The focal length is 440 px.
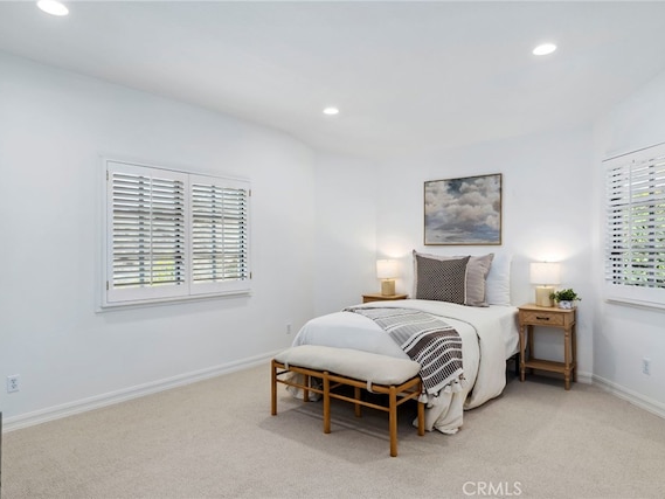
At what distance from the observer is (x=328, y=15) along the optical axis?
2.44 metres

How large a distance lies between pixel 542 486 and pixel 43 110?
13.1 feet

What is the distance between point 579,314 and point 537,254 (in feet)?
2.39

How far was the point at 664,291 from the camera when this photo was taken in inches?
126

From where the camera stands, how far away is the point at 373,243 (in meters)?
5.98

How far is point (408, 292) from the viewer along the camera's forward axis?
5684mm

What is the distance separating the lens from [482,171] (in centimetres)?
507

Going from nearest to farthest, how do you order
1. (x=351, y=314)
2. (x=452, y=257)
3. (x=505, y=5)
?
(x=505, y=5), (x=351, y=314), (x=452, y=257)

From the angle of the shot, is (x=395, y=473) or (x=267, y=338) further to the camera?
(x=267, y=338)

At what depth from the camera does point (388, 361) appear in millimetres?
2918

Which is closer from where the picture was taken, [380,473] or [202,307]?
[380,473]

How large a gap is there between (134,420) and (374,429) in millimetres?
1741

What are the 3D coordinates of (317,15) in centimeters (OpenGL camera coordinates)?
(-9, 131, -244)

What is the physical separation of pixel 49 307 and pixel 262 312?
2.06m

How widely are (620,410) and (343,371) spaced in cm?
225

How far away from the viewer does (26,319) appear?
3065 millimetres

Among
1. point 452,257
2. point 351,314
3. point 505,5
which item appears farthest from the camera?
point 452,257

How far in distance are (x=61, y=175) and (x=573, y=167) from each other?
4.64 m

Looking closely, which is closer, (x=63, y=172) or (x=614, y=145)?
(x=63, y=172)

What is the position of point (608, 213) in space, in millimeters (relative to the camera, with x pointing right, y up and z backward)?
(2435, 320, -3862)

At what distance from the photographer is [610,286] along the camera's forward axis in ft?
12.5

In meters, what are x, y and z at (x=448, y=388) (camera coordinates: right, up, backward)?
(0.78, -0.94, -2.95)

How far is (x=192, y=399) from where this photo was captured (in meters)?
3.63
